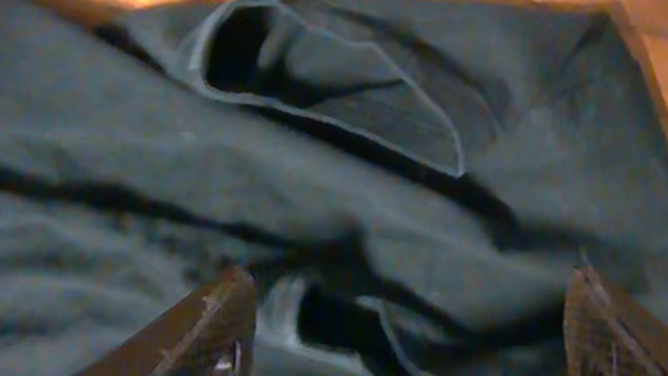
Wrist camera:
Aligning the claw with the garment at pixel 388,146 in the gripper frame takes 0.9 centimetres to the left and 2.9 centimetres down.
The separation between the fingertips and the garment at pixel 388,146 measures 11.7 centimetres.
